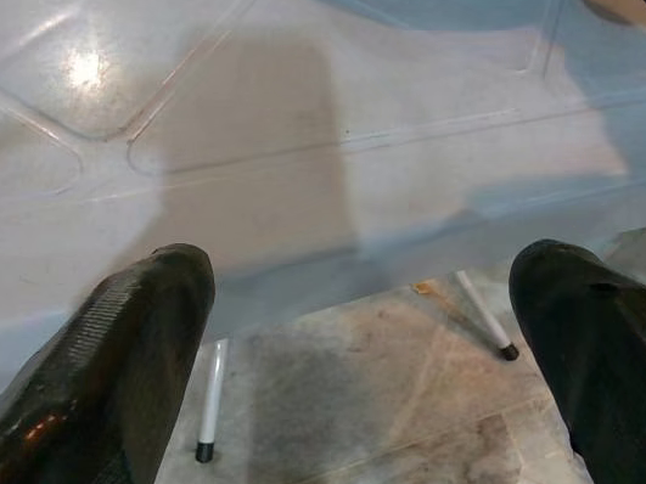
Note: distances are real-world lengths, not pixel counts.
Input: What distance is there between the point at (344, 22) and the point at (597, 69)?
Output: My estimate is 4.1 inches.
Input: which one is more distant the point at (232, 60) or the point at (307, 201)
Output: The farther one is the point at (232, 60).
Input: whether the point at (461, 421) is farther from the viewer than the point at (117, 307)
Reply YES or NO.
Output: YES
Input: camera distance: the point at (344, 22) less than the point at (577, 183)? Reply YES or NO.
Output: NO
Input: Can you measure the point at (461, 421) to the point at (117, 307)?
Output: That's roughly 34.4 inches.
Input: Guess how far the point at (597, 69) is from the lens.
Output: Estimated at 7.5 inches.
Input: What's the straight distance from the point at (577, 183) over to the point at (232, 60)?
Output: Roughly 4.9 inches.
